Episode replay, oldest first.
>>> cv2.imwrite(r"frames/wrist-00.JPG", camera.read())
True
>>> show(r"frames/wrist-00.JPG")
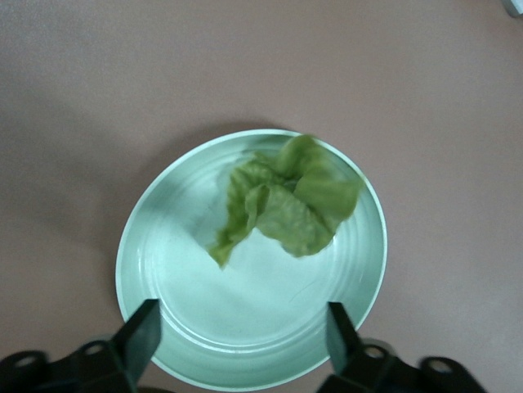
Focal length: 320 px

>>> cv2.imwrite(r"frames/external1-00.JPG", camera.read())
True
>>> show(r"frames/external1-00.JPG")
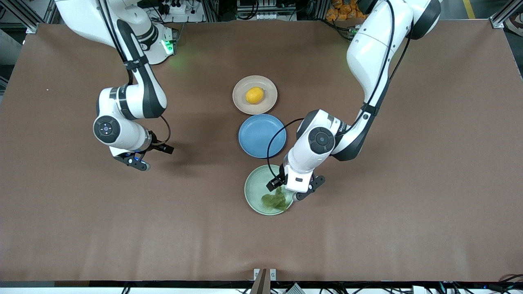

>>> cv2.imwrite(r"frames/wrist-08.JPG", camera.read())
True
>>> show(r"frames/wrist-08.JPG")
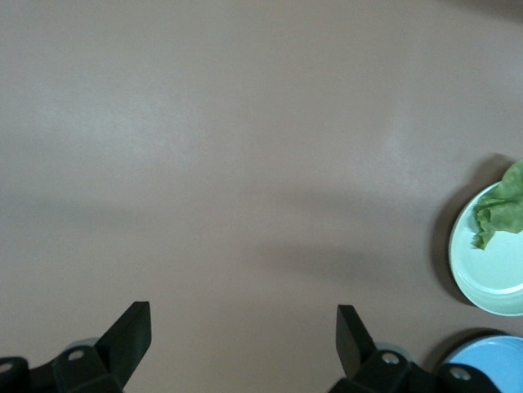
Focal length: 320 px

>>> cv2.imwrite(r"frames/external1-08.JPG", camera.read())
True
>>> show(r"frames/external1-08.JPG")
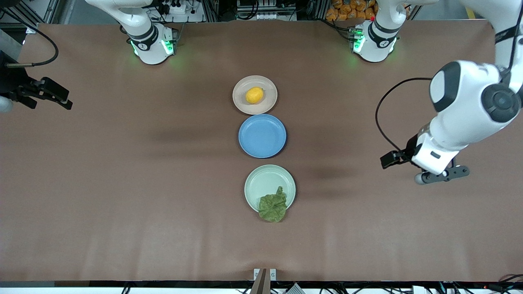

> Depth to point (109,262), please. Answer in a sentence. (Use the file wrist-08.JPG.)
It's 42.8 cm away.
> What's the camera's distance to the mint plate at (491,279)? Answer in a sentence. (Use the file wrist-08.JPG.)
It's roughly 45.6 cm from the lens.
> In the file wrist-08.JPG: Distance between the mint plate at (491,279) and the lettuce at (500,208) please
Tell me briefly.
Around 10.7 cm.
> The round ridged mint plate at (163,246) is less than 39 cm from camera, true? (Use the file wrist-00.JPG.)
Yes.
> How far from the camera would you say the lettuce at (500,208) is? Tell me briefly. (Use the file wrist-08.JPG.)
Looks like 43.1 cm.
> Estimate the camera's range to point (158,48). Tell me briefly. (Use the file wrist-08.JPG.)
Somewhere near 40.2 cm.
